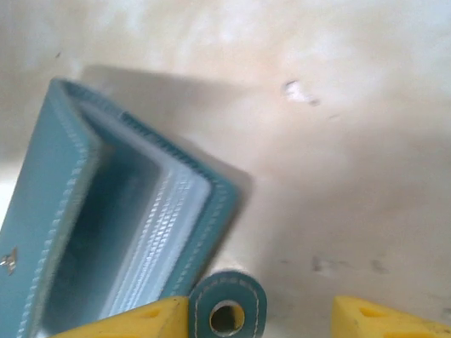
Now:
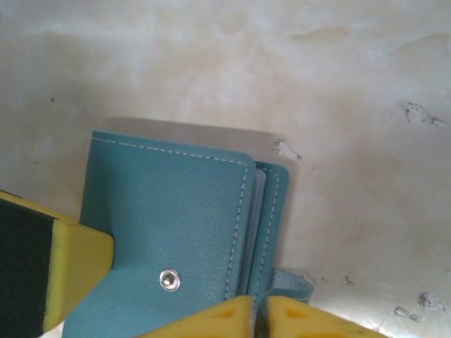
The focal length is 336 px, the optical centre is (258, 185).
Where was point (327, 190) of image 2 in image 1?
[349, 144]
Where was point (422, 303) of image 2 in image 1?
out of view
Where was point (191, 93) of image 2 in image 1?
[190, 32]
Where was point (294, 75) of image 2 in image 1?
out of view
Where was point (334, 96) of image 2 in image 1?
[362, 18]
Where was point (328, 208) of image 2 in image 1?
[350, 168]
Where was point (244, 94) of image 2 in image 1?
[248, 28]
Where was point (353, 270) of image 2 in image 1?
[383, 253]
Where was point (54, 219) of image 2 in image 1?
moved
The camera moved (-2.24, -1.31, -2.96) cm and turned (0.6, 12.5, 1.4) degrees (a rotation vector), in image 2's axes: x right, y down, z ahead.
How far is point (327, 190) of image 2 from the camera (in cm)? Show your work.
Match in image 1: (349, 144)
Lens distortion: small
With the camera's turn undone = (349, 144) rotated by (-0.6, -12.5, -1.4) degrees = (273, 148)
Shift in x = 273 - 327 = -54 px
Pixels from centre = 273 - 258 = 15 px
Depth = (focal length * move right - pixels from centre * move ahead) / shift = (336 * (-2.24) - 15 * (-2.96)) / (-54) = (-752.64 - (-44.4)) / (-54) = -708.24 / (-54) = 13.1 cm
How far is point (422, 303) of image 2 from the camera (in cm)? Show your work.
Match in image 1: out of view, so can't triangulate
Estimated depth: about 12.8 cm
